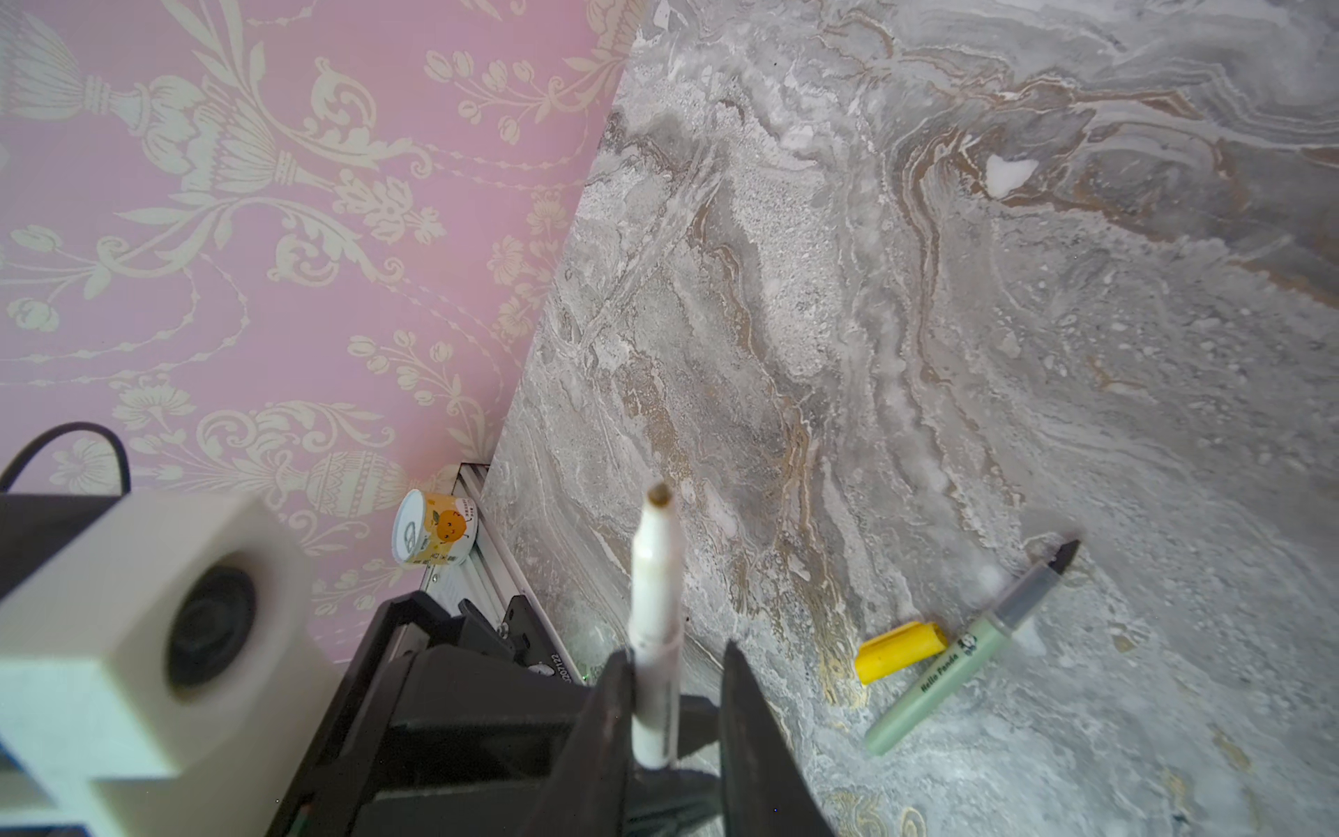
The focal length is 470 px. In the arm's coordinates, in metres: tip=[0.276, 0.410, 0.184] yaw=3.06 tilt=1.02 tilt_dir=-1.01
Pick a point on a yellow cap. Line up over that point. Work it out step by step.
Yellow cap: pixel (918, 640)
Where the gripper would land: (932, 606)
Gap right in the picture ≈ -0.005 m
Gap up in the picture ≈ -0.012 m
Picture right, in the arm's axes = (cos(yaw), sin(yaw)) = (cos(3.06), sin(3.06)) = (-0.997, 0.082)
Picture up, in the arm's axes = (-sin(yaw), cos(yaw)) = (-0.082, -0.997)
Move = gap right · picture right + gap up · picture up = -0.005 · (-0.997, 0.082) + (-0.012) · (-0.082, -0.997) = (0.006, 0.012) m
New position = tip + move = (0.276, 0.410) + (0.006, 0.012) = (0.282, 0.422) m
Length of the move = √(0.006² + 0.012²) = 0.013 m
Already lined up (within 0.02 m)? 0.013 < 0.02, so yes
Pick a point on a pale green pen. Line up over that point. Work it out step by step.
Pale green pen: pixel (997, 623)
Where the gripper would land: (932, 606)
Gap right in the picture ≈ 0.026 m
Gap up in the picture ≈ -0.004 m
Picture right, in the arm's axes = (cos(yaw), sin(yaw)) = (cos(3.06), sin(3.06)) = (-0.997, 0.082)
Picture up, in the arm's axes = (-sin(yaw), cos(yaw)) = (-0.082, -0.997)
Move = gap right · picture right + gap up · picture up = 0.026 · (-0.997, 0.082) + (-0.004) · (-0.082, -0.997) = (-0.026, 0.006) m
New position = tip + move = (0.276, 0.410) + (-0.026, 0.006) = (0.250, 0.416) m
Length of the move = √((-0.026)² + 0.006²) = 0.027 m
Already lined up (within 0.02 m)? 0.027 ≥ 0.02, so no
